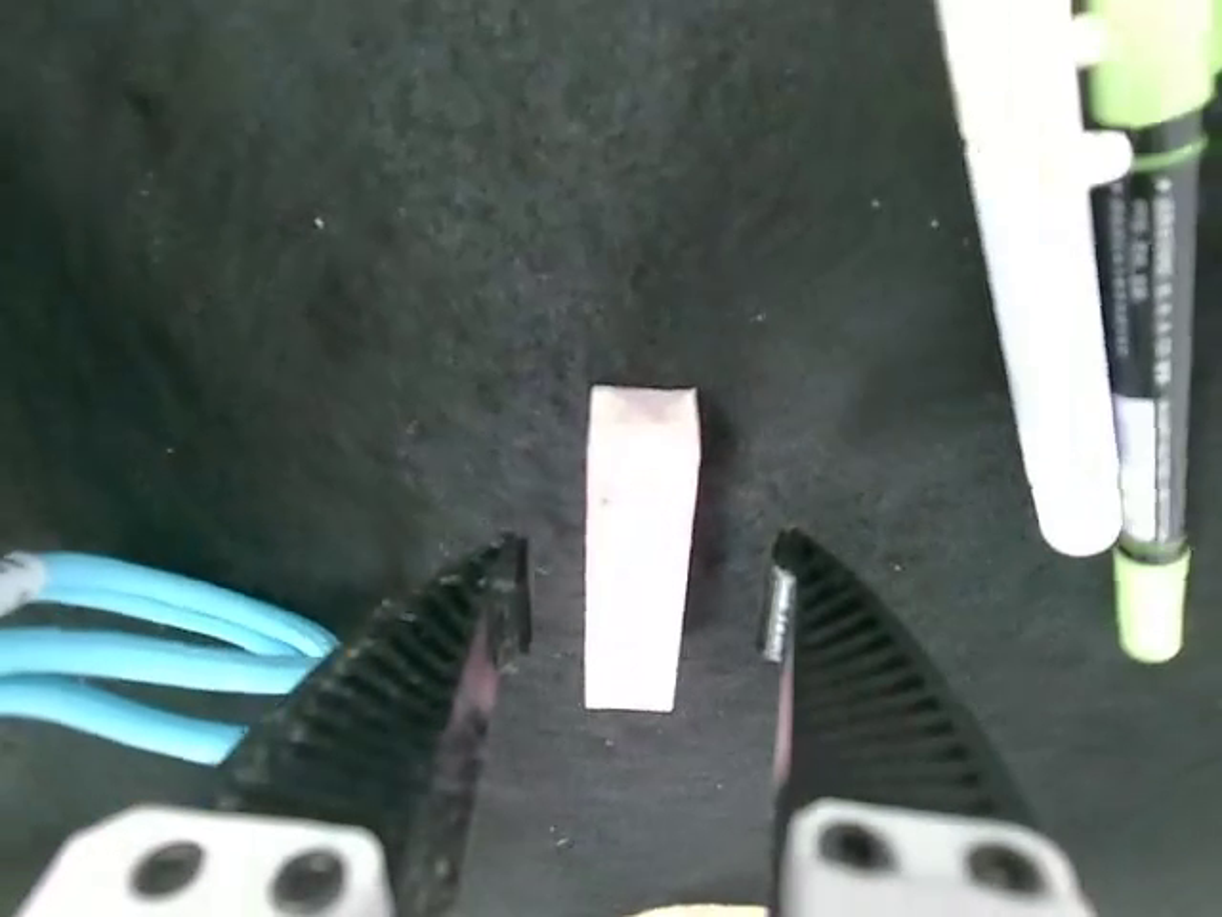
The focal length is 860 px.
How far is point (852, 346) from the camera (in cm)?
12.6
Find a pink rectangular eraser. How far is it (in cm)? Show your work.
Location: (638, 545)
Opposite edges: (584, 548), (689, 550)
Size in the image = √((689 − 584)² + (550 − 548)²) = 105 px
Actual size ≈ 1.6 cm
Distance = focal length × actual size / size in the image = 860 × 1.6 / 105 = 13.1 cm
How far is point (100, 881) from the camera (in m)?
0.07
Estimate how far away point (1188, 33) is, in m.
0.09
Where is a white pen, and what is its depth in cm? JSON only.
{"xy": [1032, 268], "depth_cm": 10.8}
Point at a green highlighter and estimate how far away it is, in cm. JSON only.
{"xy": [1146, 327], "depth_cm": 11.2}
